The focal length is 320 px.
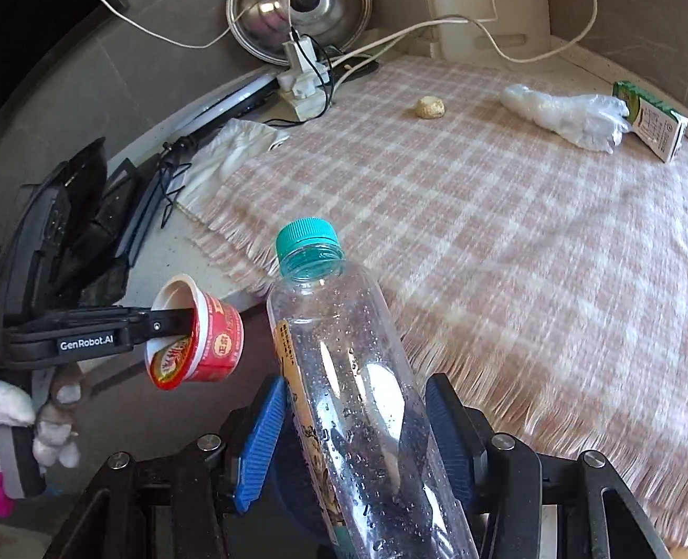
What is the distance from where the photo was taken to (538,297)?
180 millimetres

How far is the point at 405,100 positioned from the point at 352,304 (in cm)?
37.0

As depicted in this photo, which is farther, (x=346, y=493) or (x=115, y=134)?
(x=115, y=134)

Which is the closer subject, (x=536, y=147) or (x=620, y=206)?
(x=620, y=206)

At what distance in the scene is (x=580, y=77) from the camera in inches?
14.68

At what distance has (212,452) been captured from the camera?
70 millimetres

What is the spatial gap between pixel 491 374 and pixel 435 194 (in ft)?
0.54

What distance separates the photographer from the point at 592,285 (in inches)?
6.71

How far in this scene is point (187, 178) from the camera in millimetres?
432

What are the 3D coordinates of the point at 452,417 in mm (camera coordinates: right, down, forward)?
(32, 40, 84)

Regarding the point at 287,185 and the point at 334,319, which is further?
the point at 287,185

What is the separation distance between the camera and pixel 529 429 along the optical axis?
0.14 meters

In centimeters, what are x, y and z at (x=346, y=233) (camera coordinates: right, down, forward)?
(0.2, -3.8, 26.7)

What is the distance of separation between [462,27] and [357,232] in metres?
0.46

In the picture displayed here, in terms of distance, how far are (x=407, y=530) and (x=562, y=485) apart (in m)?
0.05

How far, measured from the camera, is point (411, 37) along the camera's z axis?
1.556 ft

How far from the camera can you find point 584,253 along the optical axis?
18.7 cm

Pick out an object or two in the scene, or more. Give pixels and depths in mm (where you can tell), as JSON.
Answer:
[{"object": "green carton", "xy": [651, 121]}, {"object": "metal lid", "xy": [299, 4]}, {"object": "checked cloth", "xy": [546, 241], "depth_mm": 205}, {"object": "clear plastic bottle", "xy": [362, 394]}, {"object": "crumpled plastic bag", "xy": [567, 113], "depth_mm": 248}]
